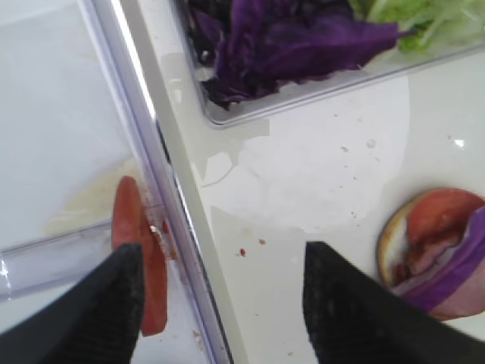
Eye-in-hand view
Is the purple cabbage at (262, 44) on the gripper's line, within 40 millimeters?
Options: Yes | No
No
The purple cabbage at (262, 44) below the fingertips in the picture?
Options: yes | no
no
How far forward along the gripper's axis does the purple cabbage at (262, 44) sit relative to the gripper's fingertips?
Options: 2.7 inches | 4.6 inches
4.6 inches
